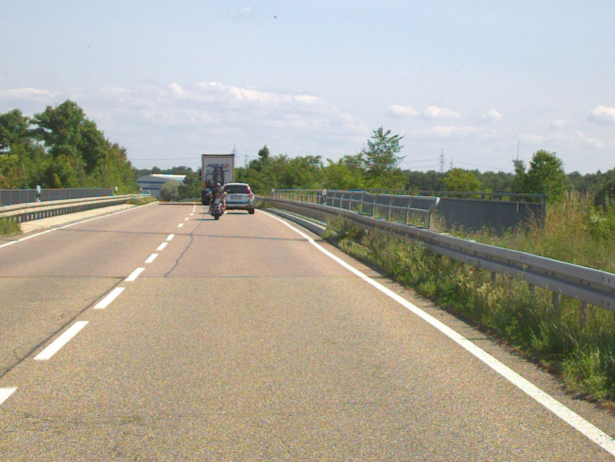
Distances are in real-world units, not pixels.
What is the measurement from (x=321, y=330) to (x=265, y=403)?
18.1ft

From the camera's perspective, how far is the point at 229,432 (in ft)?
33.9

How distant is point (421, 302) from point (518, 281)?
2.42 meters

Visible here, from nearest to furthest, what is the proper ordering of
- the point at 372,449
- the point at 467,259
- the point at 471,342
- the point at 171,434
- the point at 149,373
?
1. the point at 372,449
2. the point at 171,434
3. the point at 149,373
4. the point at 471,342
5. the point at 467,259

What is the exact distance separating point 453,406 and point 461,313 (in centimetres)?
783

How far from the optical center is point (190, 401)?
11831 millimetres

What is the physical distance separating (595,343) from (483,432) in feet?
10.9

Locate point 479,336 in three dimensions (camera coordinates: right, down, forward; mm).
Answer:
(1721, 1041, 16684)

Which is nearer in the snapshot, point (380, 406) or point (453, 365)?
point (380, 406)

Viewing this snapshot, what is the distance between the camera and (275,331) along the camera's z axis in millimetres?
17457

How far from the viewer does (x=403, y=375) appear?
1342cm

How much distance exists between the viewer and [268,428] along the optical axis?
10606 mm

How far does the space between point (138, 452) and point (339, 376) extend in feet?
12.9

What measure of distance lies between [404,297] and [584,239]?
8544 millimetres

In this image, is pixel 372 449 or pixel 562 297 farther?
pixel 562 297

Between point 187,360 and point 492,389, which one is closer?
point 492,389

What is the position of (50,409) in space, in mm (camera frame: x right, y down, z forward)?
(-1775, 1220, 11518)

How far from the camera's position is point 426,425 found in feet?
35.0

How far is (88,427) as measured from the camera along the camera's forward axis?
34.8 feet

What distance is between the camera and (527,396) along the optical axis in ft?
39.5

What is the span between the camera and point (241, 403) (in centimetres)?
1184

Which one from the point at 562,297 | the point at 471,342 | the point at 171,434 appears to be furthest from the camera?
the point at 562,297

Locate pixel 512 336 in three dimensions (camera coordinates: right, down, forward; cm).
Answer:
(198, 101, 1607)
